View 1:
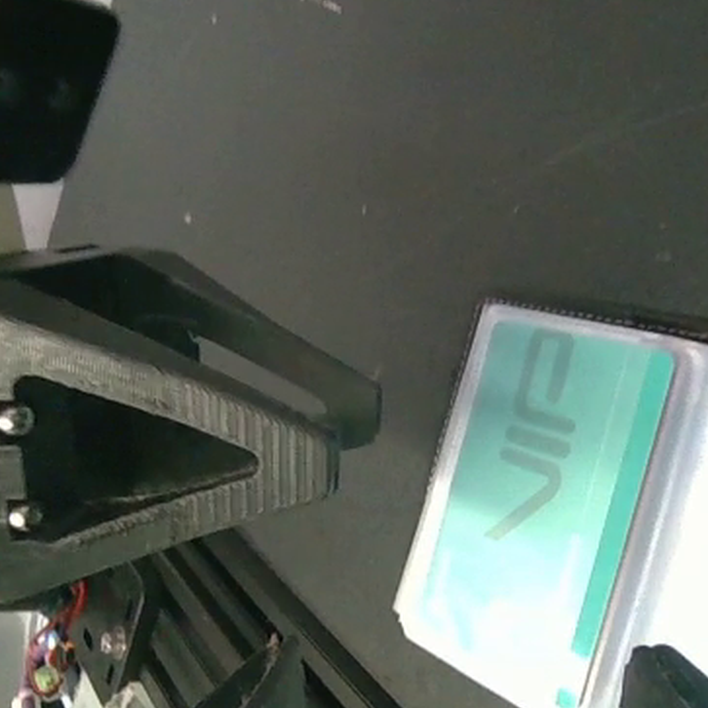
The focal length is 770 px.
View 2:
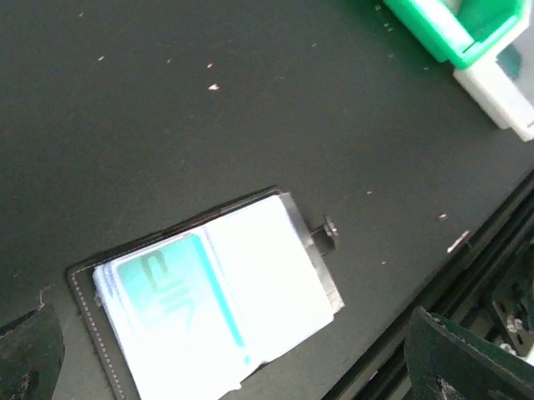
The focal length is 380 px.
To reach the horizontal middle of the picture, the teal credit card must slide right.
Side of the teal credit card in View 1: right.
